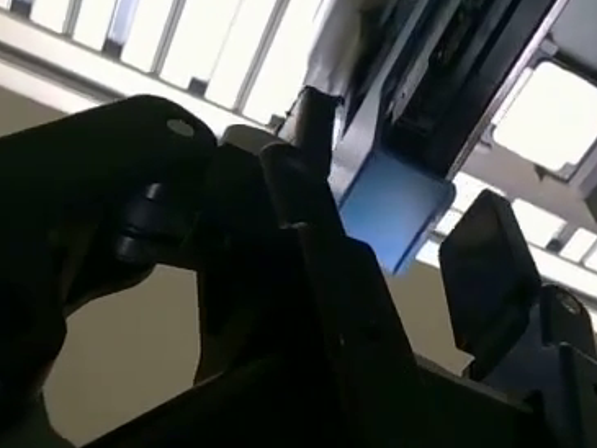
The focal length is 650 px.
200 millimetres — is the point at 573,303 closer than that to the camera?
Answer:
Yes.
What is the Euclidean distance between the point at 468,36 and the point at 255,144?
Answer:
47 millimetres.
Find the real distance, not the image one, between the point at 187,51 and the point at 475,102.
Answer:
204 millimetres.
